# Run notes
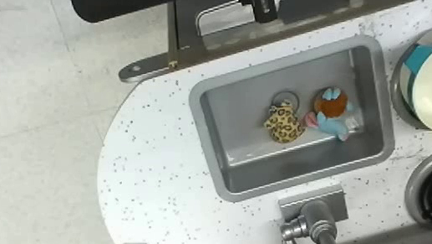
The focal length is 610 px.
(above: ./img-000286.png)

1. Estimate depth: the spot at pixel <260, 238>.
91.0 cm
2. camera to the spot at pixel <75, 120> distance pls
148.6 cm
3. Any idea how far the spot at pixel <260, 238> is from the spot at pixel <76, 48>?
72.1 cm
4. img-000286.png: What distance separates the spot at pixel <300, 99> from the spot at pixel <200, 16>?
20.3 cm
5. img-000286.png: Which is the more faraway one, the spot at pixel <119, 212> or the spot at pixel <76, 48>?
The spot at pixel <76, 48>
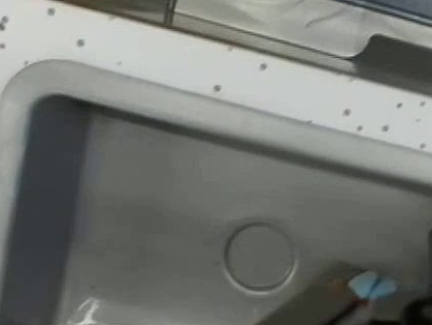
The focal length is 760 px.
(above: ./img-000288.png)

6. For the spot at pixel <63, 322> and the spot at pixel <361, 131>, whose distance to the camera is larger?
The spot at pixel <63, 322>
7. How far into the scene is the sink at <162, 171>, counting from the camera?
42.4 cm
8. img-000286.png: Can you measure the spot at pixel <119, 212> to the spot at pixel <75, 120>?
64.1 cm
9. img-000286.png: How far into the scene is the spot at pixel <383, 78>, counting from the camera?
80.9 cm
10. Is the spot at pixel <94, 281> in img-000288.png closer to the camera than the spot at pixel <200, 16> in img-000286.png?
Yes
